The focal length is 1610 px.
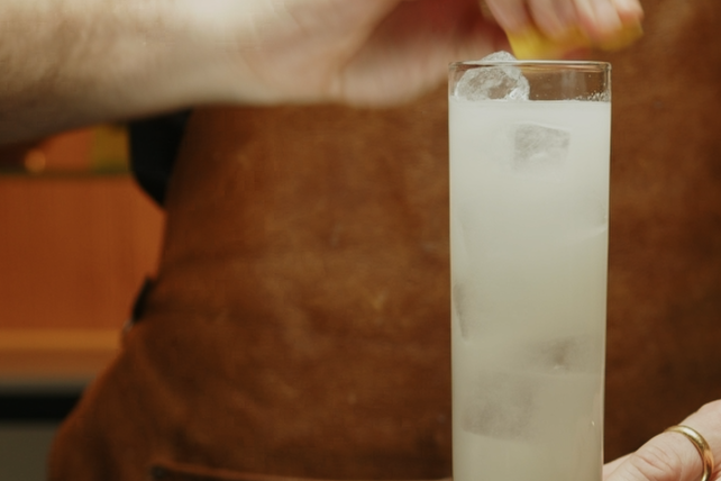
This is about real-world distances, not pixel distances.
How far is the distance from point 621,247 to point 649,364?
89mm

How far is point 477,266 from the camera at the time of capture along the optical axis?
0.75 metres

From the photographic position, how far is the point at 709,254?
1198 mm

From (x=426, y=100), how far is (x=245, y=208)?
0.53ft

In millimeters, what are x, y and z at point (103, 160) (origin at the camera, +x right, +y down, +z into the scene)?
(-357, -113, 2291)

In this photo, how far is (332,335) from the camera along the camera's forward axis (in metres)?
1.21

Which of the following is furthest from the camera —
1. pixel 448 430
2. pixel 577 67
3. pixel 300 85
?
pixel 448 430

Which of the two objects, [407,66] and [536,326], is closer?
[536,326]

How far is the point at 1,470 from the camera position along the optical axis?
1.98 m

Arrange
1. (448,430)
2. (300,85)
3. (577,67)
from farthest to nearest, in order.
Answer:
(448,430)
(300,85)
(577,67)

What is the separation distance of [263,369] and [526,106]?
1.77ft

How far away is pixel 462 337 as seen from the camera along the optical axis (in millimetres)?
763

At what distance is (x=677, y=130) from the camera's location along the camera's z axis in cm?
120

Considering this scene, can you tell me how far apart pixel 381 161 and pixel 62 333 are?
1.20 m

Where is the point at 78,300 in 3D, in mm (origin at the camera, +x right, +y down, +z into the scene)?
(-397, 84, 2323)

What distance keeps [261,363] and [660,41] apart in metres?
0.39

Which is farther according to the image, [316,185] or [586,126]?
[316,185]

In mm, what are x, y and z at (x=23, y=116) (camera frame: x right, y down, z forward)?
(-214, -79, 1045)

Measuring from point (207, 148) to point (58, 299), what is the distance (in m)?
1.12

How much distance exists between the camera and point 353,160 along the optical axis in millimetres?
1213

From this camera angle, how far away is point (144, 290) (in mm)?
1343

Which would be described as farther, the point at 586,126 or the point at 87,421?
the point at 87,421

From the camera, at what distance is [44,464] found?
1976 millimetres
